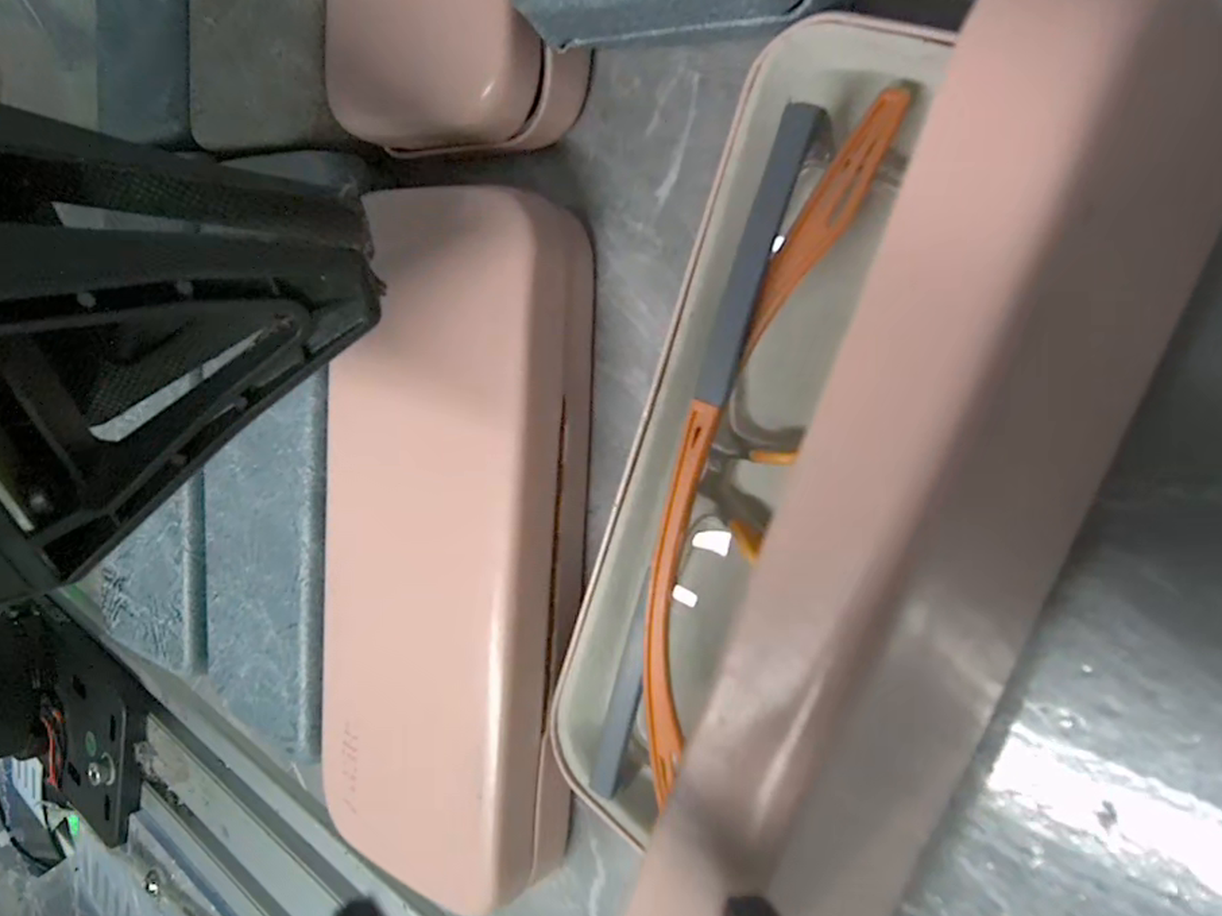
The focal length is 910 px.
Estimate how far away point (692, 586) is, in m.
0.194
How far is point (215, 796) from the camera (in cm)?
35.7
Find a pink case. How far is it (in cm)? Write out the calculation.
Location: (455, 422)
Edges: (439, 903), (467, 187)
Apparent span = sqrt((467 - 439)**2 + (903 - 187)**2) = 717 px
Real span ~ 16.0 cm
Depth = focal length * real span / apparent span = 910 * 16.0 / 717 = 20.3 cm
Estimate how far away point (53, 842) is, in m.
0.466
